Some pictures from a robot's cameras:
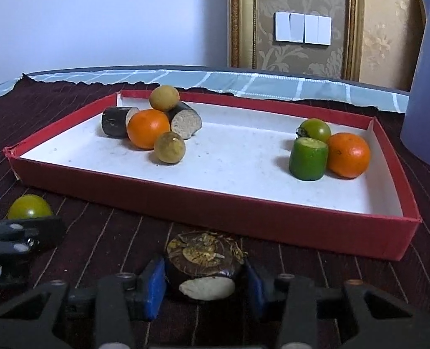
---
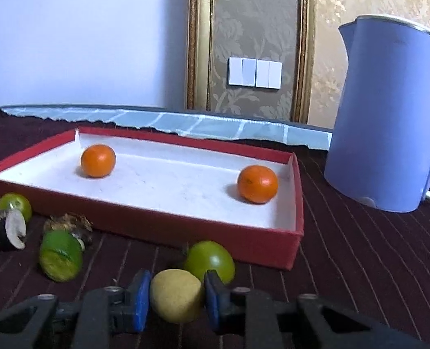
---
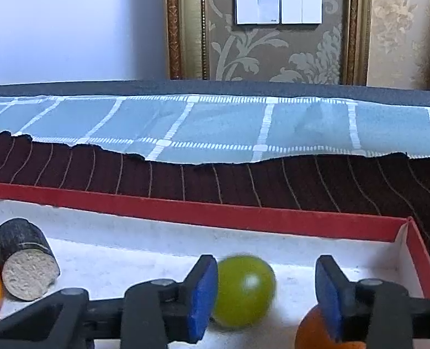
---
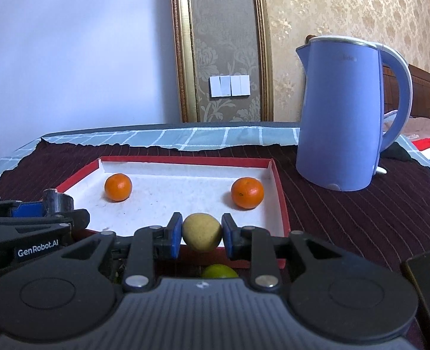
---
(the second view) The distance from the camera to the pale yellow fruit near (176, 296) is 4.6 inches.
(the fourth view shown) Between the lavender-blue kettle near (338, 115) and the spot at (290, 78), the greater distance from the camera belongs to the spot at (290, 78).
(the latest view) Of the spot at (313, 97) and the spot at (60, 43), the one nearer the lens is the spot at (313, 97).
